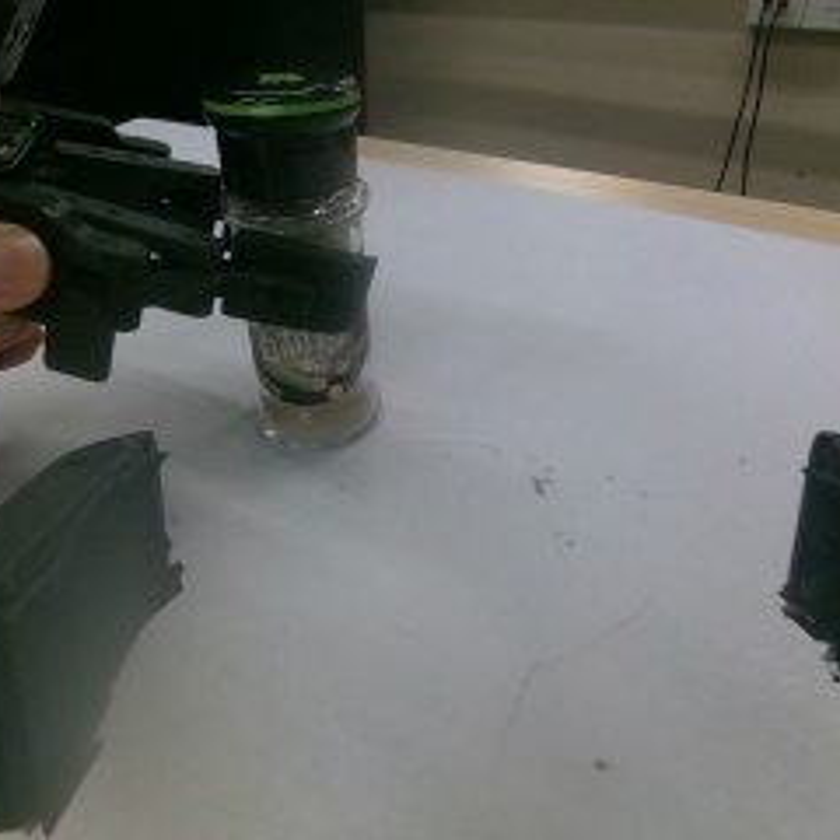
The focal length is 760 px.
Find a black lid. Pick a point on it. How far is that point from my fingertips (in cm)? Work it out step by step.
Where the fingertips would meet: pixel (468, 463), depth ≈ 11.2 cm
Black lid: pixel (281, 113), depth ≈ 18.7 cm
Ahead = object depth - fingertip depth = 18.7 - 11.2 = 7.5 cm
Right of the fingertips ≈ -4.0 cm
Down from the fingertips ≈ -8.2 cm
Total distance = sqrt(ahead^2 + right^2 + down^2) = sqrt(7.5^2 + (-4.0)^2 + (-8.2)^2) = 11.8 cm
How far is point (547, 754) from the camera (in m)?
0.158
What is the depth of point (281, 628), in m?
0.188
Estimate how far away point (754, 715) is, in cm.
16.3
